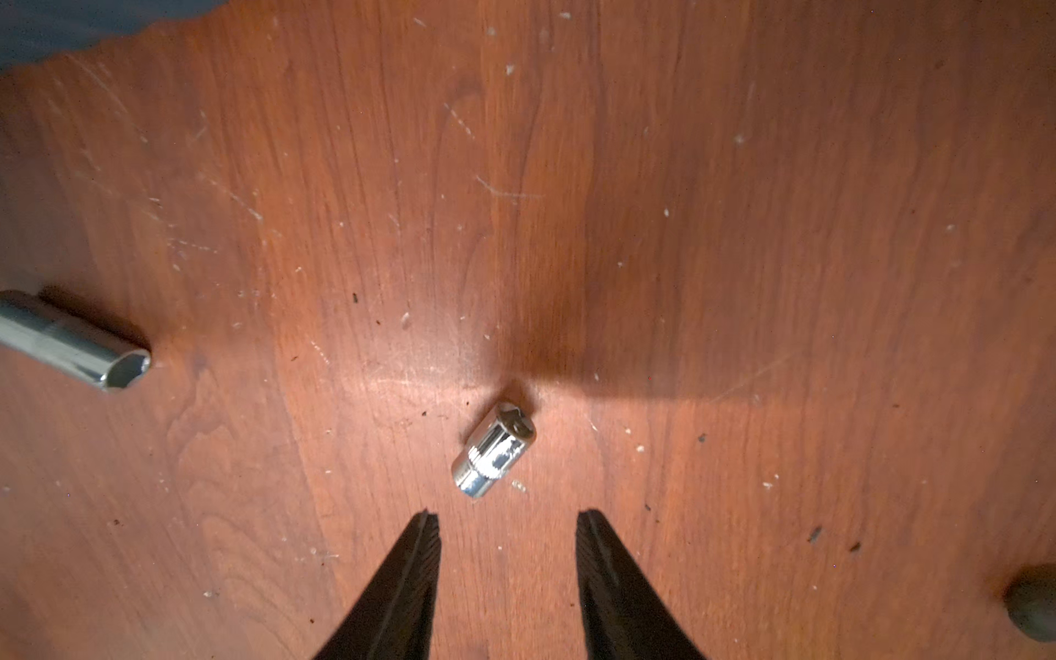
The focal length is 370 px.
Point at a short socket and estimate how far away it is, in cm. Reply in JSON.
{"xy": [504, 436], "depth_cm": 11.4}
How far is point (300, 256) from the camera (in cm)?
11.9
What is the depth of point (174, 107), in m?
0.108
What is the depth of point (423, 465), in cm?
14.1
